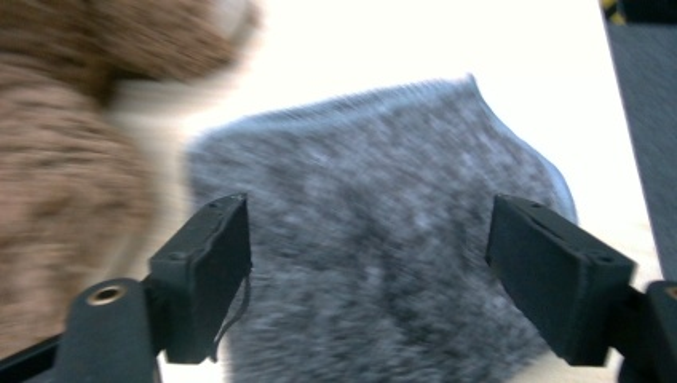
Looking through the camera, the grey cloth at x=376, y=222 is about 161 millimeters away.
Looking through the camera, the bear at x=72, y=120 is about 133 millimeters away.
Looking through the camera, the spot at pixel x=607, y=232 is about 152 millimeters away.
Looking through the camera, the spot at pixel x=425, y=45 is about 209 millimeters away.
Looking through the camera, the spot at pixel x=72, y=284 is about 129 millimeters away.
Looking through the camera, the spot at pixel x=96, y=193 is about 132 millimeters away.
